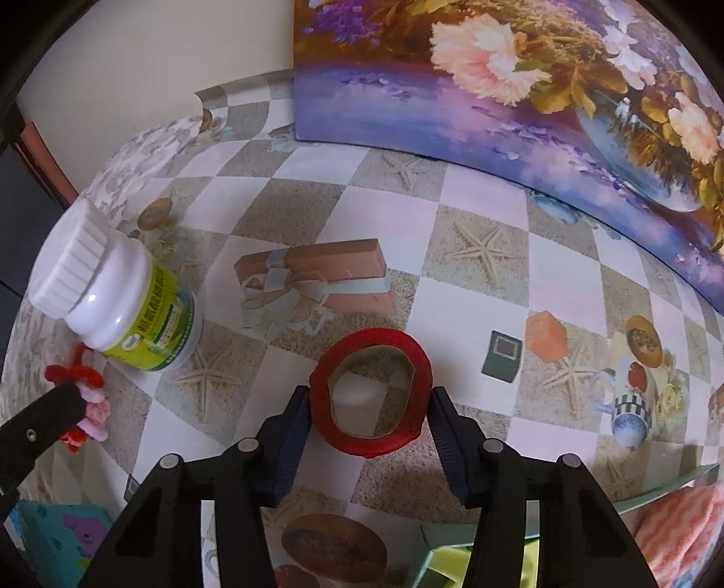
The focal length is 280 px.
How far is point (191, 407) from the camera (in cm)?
12.9
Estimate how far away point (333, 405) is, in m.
0.122
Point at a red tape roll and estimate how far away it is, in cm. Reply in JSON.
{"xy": [330, 366], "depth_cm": 11.9}
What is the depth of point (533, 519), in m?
0.094
